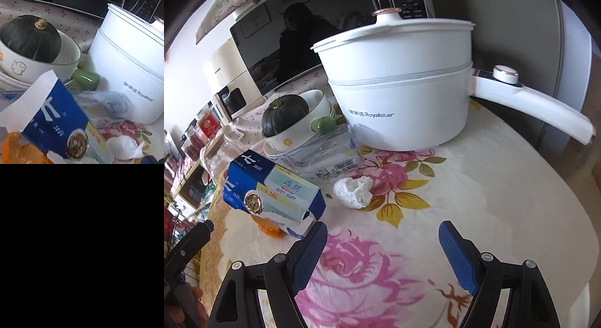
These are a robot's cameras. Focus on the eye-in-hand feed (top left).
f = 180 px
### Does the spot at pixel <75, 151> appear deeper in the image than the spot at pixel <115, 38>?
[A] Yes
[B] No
B

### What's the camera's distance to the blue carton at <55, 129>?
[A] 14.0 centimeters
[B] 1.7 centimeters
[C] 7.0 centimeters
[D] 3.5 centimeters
A

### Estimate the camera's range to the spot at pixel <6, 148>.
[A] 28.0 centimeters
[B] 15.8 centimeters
B

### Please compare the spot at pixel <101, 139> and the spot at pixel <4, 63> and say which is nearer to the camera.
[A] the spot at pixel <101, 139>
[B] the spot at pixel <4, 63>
A

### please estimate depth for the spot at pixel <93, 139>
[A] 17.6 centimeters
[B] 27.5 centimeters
A

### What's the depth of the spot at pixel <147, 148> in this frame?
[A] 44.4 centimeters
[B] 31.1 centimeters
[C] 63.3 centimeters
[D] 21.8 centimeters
B

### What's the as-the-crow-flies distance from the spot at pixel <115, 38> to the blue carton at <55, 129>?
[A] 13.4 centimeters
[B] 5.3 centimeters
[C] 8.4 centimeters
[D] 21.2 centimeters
D

